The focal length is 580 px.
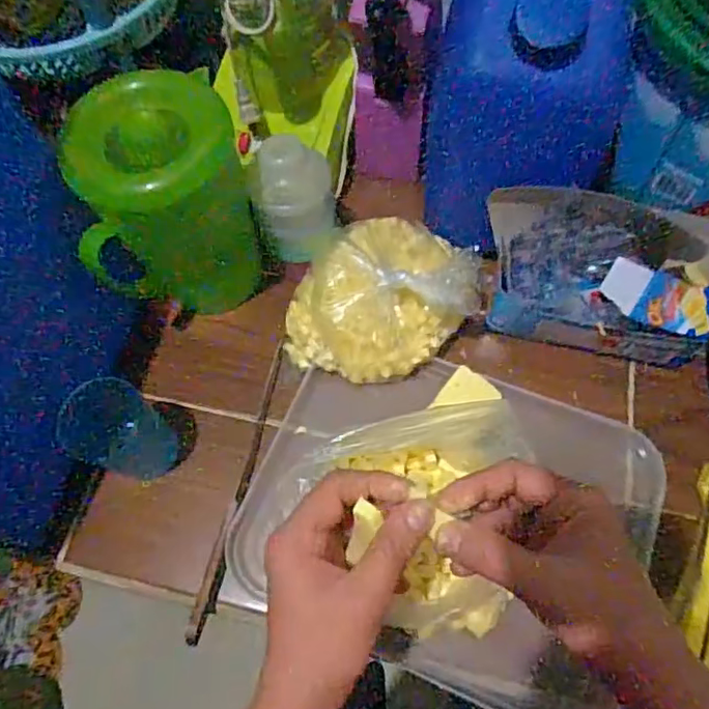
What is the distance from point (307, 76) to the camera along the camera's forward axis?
1.848 ft

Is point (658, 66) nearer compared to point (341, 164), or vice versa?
point (658, 66)

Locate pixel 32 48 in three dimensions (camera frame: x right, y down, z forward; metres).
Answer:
(-0.252, -0.240, 0.454)

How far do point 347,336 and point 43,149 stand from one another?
295 mm

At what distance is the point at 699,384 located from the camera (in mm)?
522

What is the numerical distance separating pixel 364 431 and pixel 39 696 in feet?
1.02

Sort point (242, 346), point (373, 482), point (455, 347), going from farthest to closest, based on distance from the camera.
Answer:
point (242, 346) > point (455, 347) > point (373, 482)

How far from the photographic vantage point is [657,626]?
1.386ft

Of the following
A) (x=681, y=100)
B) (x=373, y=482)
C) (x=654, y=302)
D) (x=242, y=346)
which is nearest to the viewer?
(x=373, y=482)

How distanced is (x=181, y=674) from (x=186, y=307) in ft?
1.43

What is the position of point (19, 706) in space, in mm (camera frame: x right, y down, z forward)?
(-238, 249, 422)

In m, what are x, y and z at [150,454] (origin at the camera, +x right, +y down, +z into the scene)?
(-0.177, 0.087, 0.509)

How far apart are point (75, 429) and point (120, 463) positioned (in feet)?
0.15

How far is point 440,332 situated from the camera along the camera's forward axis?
0.52 metres

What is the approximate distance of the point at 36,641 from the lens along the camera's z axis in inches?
17.62

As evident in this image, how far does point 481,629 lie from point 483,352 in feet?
0.78

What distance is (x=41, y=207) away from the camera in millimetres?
489

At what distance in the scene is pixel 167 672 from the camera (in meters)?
0.68

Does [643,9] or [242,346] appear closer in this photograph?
[643,9]

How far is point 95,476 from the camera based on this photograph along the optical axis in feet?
1.62

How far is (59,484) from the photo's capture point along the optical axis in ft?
1.58

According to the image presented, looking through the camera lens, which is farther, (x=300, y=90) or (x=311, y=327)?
(x=300, y=90)

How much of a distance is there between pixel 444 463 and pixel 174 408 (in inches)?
9.50
